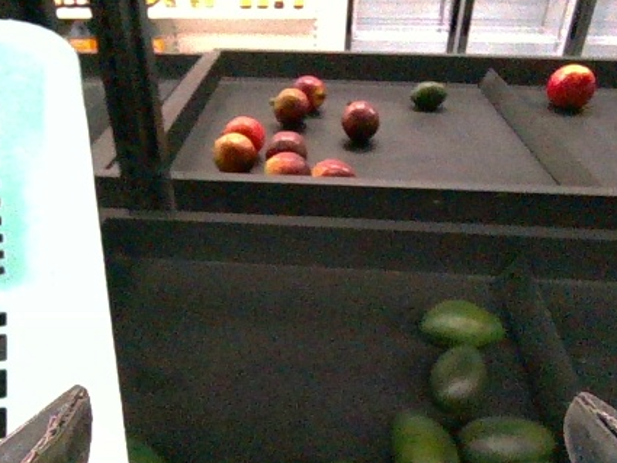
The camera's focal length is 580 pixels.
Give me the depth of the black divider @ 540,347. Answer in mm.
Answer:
658 mm
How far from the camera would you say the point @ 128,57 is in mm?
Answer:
760 mm
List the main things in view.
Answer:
Red and green produce, dark display shelves, dividers, a white object, gripper tips
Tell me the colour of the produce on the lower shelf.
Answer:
The produce on the lower shelf is green.
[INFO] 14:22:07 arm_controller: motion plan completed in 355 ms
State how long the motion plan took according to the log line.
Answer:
355 ms
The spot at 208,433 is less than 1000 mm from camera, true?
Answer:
yes
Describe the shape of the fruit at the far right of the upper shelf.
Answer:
It is round.
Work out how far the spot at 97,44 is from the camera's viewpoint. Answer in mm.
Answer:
759 mm
